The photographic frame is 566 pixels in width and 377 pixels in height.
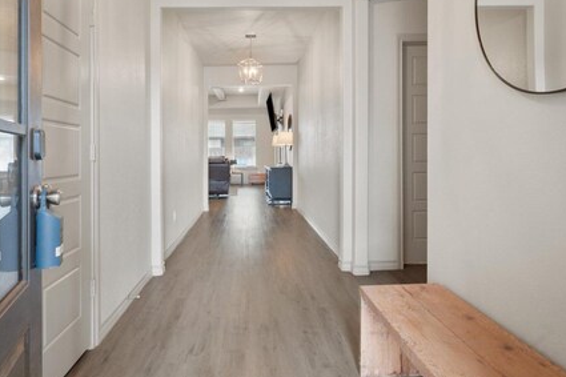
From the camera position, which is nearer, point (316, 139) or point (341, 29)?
point (341, 29)

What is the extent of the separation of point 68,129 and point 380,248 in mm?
2883

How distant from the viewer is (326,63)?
460 cm

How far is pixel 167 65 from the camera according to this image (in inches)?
156

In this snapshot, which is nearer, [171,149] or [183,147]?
[171,149]

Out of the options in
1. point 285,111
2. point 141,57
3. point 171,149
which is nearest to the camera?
point 141,57

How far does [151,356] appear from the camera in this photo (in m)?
2.08

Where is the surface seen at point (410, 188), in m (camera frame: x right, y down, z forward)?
(1.22, -0.02, 3.82)

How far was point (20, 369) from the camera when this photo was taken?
831 mm

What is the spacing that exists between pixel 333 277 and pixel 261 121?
1010 cm

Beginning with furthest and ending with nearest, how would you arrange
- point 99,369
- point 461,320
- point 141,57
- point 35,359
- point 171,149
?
point 171,149, point 141,57, point 99,369, point 461,320, point 35,359

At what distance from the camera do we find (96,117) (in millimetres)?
2060

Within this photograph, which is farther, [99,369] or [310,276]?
[310,276]

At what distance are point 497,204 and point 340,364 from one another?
115 cm

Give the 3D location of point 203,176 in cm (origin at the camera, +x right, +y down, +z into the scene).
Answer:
(-153, -25, 710)

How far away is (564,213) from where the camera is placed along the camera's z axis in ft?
3.92

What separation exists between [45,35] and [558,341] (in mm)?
2185

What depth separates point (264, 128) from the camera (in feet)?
42.7

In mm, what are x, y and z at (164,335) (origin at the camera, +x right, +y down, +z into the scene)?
(-721, 871, 2311)

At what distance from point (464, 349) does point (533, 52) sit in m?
0.97

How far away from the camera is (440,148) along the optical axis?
1.88 metres

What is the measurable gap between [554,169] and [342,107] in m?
2.44

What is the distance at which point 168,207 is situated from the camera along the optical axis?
4.01 metres
